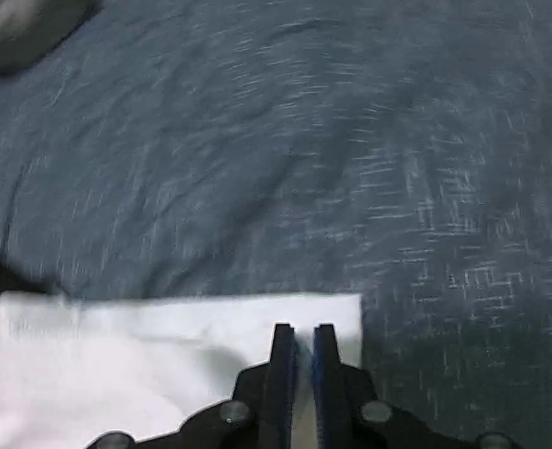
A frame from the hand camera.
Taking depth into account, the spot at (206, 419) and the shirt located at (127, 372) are 10cm apart.
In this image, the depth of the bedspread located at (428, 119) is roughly 23cm.
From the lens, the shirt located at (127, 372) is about 16cm away.
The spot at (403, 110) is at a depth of 24cm.
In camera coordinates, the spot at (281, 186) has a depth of 23cm.
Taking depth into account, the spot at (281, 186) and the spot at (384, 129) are 8cm apart.
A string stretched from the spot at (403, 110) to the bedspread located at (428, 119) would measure 2cm.
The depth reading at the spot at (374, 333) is 18cm.
